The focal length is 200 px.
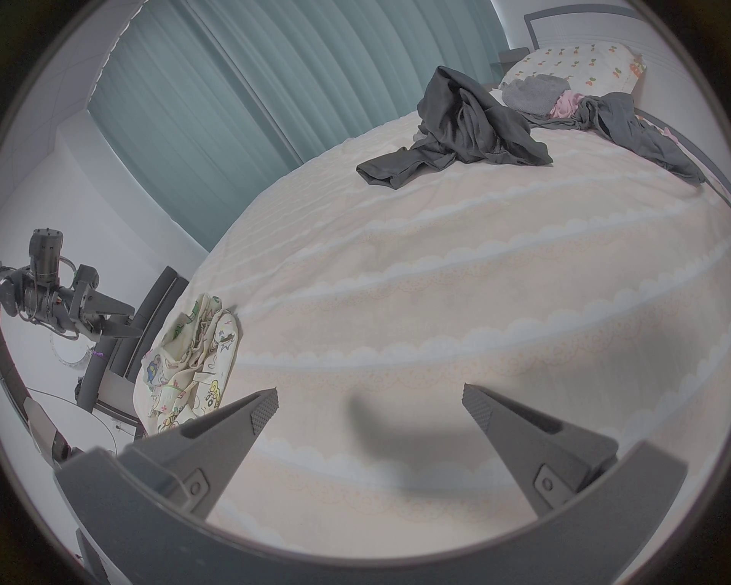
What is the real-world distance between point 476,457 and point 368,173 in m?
0.40

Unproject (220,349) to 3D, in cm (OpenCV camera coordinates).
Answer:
(-19.0, 7.4, 21.7)

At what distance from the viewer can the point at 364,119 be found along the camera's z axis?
1.05 m

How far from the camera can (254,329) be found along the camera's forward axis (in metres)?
0.23

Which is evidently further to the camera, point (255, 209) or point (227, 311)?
point (255, 209)

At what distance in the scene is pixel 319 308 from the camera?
0.651 feet

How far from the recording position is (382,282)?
0.18m

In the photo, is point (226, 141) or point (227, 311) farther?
point (226, 141)

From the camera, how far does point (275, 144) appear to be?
1182mm

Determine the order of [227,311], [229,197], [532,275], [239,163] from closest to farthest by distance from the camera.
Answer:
[532,275]
[227,311]
[239,163]
[229,197]

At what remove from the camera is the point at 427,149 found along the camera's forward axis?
0.29 metres

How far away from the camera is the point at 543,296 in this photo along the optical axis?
10.6 cm

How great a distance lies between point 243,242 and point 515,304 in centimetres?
67.7

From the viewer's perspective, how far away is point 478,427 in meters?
0.08

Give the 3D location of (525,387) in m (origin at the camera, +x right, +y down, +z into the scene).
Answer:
(0.089, 0.052, 0.084)

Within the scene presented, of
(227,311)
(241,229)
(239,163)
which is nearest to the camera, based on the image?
(227,311)

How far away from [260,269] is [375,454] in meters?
0.34

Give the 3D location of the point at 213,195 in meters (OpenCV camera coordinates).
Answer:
(-1.452, -0.930, 1.466)

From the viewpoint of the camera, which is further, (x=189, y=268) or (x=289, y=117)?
(x=189, y=268)

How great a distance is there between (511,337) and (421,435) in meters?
0.08

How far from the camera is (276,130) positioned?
109.6 cm

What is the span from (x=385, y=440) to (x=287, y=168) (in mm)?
1760

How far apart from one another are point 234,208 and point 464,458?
2223 millimetres
